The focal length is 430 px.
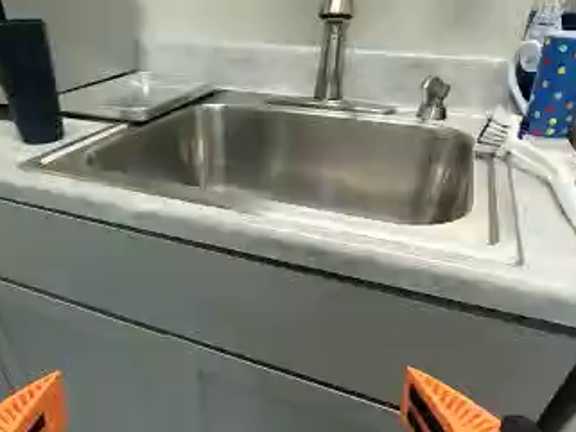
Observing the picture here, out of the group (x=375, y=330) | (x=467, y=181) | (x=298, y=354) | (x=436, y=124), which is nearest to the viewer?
(x=375, y=330)

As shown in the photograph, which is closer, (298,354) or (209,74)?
(298,354)

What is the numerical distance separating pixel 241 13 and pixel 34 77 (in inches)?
19.81

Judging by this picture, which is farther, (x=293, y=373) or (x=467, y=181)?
(x=467, y=181)

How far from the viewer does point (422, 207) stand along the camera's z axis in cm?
82.0

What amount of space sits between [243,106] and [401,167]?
324 mm

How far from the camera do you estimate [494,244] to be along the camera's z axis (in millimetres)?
434

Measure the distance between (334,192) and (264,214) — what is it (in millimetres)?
416

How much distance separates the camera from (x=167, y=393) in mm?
643

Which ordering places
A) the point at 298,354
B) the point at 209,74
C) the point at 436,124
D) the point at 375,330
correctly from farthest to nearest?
the point at 209,74, the point at 436,124, the point at 298,354, the point at 375,330

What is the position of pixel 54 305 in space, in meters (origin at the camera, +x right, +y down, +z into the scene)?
(-0.373, 0.142, 0.633)

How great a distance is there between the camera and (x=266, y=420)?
0.581m

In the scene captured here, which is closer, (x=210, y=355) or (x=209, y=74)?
(x=210, y=355)

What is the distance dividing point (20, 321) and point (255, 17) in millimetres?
776

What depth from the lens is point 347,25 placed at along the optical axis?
85.6 centimetres

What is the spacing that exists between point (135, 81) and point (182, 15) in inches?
6.96

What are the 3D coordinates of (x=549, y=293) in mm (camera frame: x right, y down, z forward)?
(217, 67, 381)

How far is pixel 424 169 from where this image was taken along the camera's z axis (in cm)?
80.5

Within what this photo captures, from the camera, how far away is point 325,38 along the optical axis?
2.784 feet

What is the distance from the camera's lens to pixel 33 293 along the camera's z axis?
0.642m

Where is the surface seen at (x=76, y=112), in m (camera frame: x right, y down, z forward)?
(-0.391, -0.191, 0.787)

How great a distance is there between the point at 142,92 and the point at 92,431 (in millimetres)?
726

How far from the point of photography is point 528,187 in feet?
1.850
